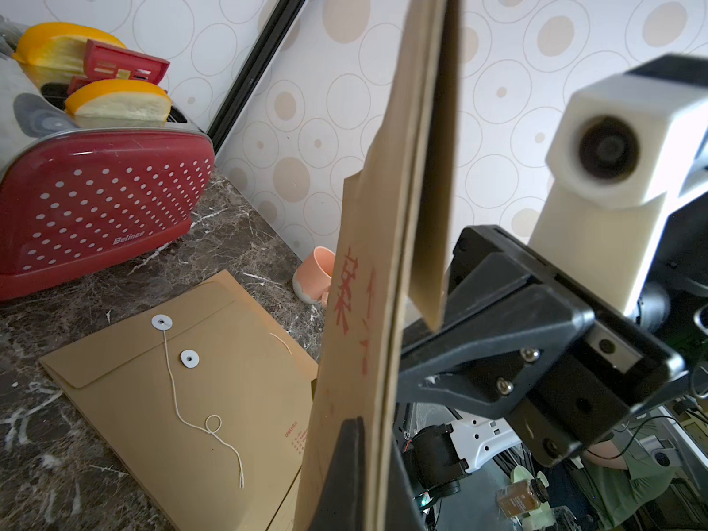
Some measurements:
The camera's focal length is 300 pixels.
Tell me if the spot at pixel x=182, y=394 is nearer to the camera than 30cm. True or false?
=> False
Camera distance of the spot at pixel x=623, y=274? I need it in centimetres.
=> Approx. 11.5cm
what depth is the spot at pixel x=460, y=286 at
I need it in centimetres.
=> Approx. 13.0cm
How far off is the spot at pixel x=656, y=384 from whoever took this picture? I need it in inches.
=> Approx. 4.3in
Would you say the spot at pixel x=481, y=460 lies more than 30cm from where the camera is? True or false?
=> True
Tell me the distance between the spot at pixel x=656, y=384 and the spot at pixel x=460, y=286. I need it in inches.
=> Approx. 3.1in
